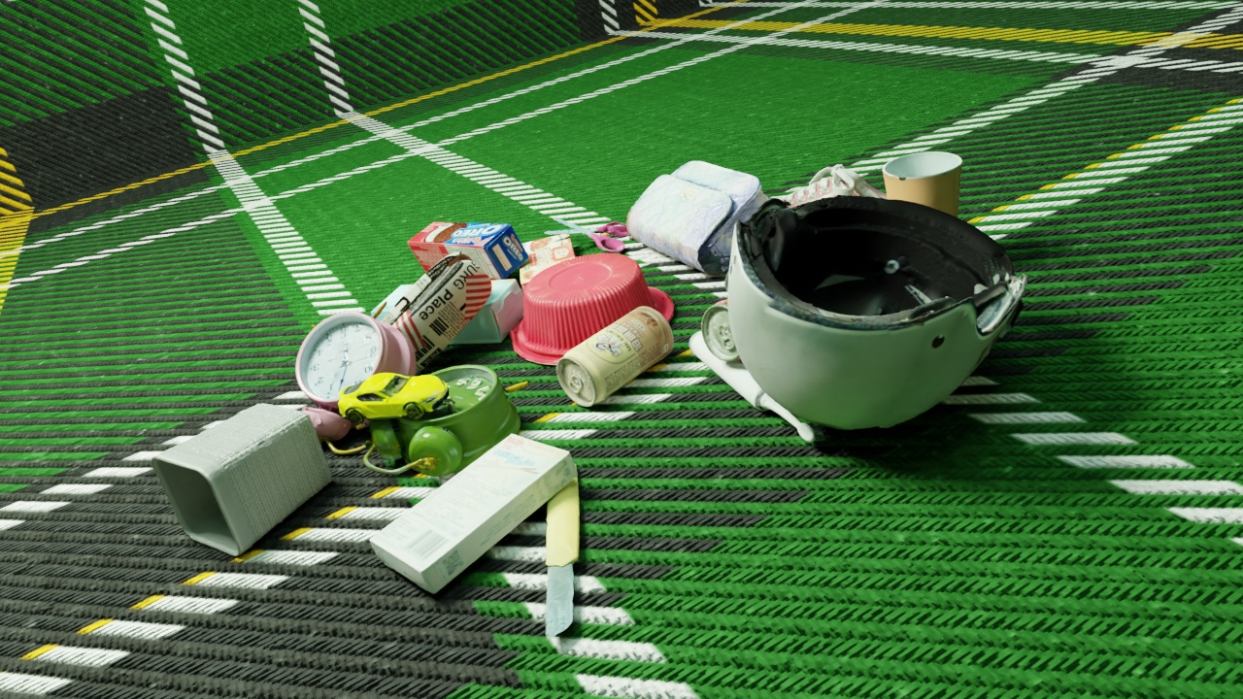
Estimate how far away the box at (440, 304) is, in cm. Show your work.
Edge pixels: (404, 335), (482, 270)
Actual size ≈ 11.3 cm
Apparent size = √((482 − 404)² + (335 − 270)²) = 102 px
Focal length ≈ 890 px
Depth = focal length × actual size ÷ apparent size = 890 × 11.3 ÷ 102 = 98.6 cm
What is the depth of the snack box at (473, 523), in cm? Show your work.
Edge pixels: (396, 572), (552, 446)
Actual size ≈ 16.4 cm
Apparent size = √((552 − 396)² + (572 − 446)²) = 201 px
Depth = focal length × actual size ÷ apparent size = 890 × 16.4 ÷ 201 = 72.6 cm
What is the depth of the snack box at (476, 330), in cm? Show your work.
Edge pixels: (374, 310), (523, 301)
Actual size ≈ 18.1 cm
Apparent size = √((523 − 374)² + (310 − 301)²) = 149 px
Depth = focal length × actual size ÷ apparent size = 890 × 18.1 ÷ 149 = 108.1 cm
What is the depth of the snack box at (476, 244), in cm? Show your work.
Edge pixels: (410, 248), (525, 251)
Actual size ≈ 15.9 cm
Apparent size = √((525 − 410)² + (251 − 248)²) = 115 px
Depth = focal length × actual size ÷ apparent size = 890 × 15.9 ÷ 115 = 123.1 cm
